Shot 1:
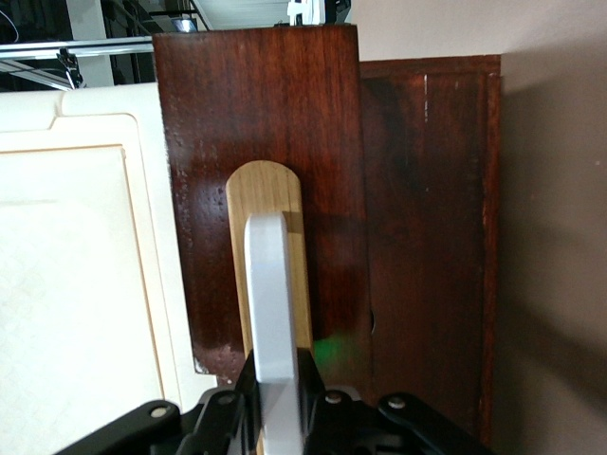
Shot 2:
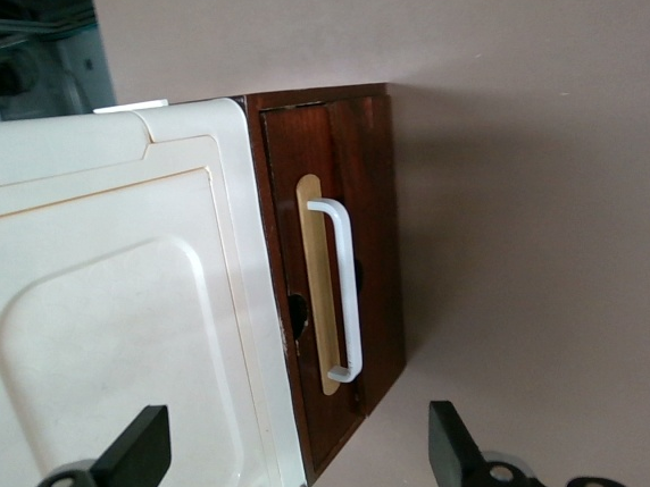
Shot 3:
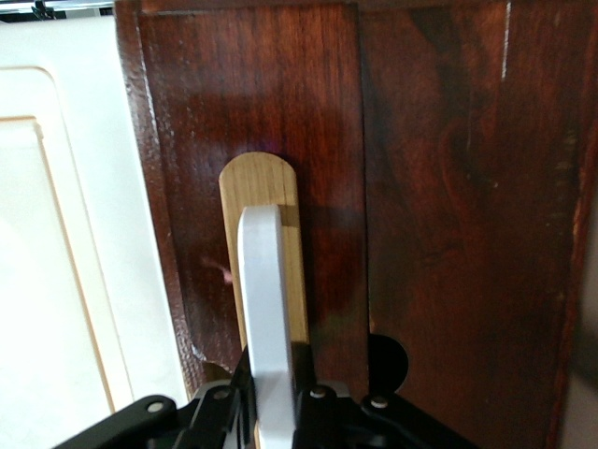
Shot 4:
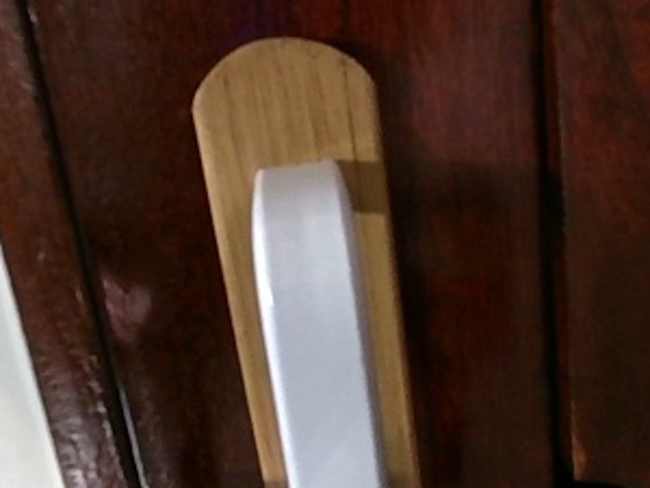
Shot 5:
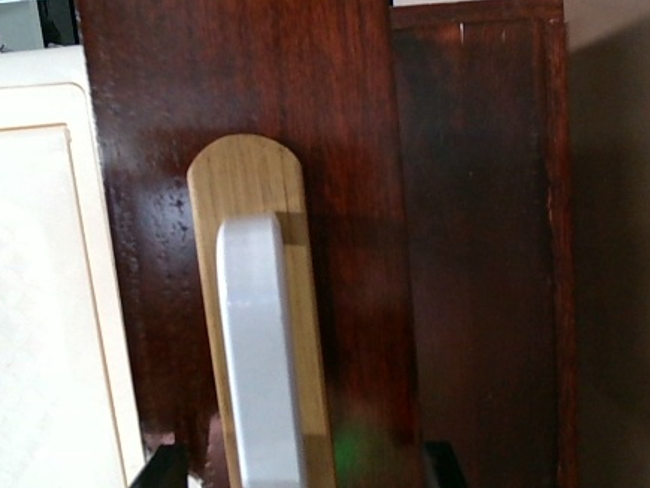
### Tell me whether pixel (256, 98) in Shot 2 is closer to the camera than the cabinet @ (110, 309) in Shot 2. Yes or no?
No

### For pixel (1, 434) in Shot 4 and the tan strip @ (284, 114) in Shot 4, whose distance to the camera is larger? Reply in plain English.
Of pixel (1, 434) in Shot 4 and the tan strip @ (284, 114) in Shot 4, the one with the larger depth is pixel (1, 434) in Shot 4.

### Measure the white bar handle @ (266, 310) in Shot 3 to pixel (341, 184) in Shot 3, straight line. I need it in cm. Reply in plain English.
As the crow flies, the white bar handle @ (266, 310) in Shot 3 to pixel (341, 184) in Shot 3 is 6.2 centimeters.

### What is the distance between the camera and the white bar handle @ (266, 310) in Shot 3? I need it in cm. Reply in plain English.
From where the picture was taken, the white bar handle @ (266, 310) in Shot 3 is about 12.6 centimeters away.

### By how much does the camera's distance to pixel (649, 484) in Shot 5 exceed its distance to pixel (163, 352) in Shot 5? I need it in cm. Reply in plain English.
With pixel (163, 352) in Shot 5 set to zero depth, pixel (649, 484) in Shot 5 sits at 8.1 centimeters.

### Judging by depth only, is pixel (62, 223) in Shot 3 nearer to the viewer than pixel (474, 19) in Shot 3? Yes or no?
No

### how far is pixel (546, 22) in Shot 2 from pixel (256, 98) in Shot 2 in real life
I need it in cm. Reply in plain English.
The distance from pixel (256, 98) in Shot 2 to pixel (546, 22) in Shot 2 is 24.7 centimeters.

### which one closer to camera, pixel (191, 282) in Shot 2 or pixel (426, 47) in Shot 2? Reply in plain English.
Weighing pixel (191, 282) in Shot 2 against pixel (426, 47) in Shot 2 for camera distance, the nearer is pixel (191, 282) in Shot 2.

